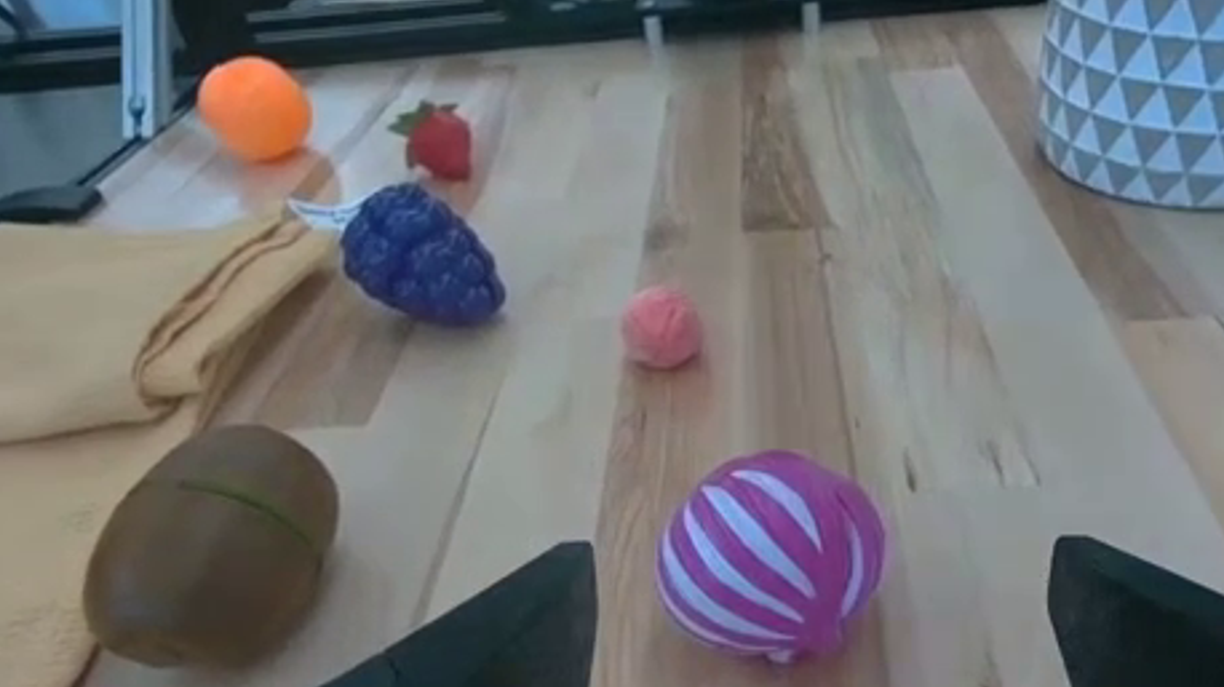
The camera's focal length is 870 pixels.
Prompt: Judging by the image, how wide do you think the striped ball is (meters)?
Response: 0.048

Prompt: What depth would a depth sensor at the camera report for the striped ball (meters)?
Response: 0.189

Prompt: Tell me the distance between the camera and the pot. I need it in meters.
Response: 0.329

